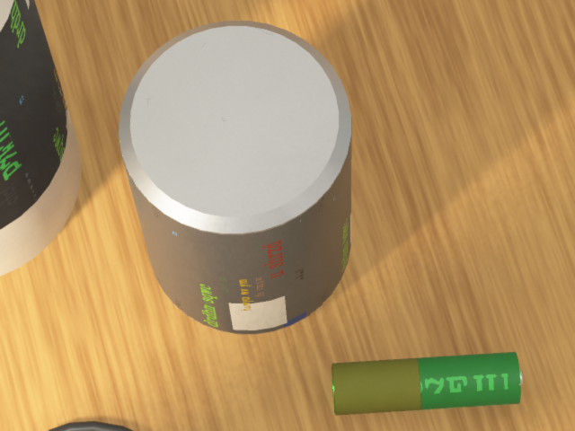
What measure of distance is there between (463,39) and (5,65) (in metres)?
0.22

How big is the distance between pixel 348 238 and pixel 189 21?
120mm

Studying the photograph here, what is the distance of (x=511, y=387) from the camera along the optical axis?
0.70 m

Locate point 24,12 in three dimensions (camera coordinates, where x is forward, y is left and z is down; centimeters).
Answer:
(62.4, 8.1, -6.2)

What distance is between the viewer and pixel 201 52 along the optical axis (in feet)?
2.13

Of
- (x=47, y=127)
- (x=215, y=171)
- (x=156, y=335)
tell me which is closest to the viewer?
(x=215, y=171)

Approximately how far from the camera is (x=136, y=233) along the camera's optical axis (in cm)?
74.6

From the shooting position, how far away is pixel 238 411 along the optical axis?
72.0 centimetres

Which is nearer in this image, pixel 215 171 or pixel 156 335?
pixel 215 171

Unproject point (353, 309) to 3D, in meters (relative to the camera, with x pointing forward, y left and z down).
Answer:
(0.733, -0.024, 0.034)

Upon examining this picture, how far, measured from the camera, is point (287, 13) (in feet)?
2.55

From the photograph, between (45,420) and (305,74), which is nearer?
(305,74)

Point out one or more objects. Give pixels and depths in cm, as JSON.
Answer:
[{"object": "can", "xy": [241, 174], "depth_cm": 63.4}]

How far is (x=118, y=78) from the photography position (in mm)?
769

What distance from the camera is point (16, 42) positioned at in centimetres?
62.1

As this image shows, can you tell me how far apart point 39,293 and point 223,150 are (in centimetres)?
13.2

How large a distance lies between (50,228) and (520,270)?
0.17m

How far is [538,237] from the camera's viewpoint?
741mm
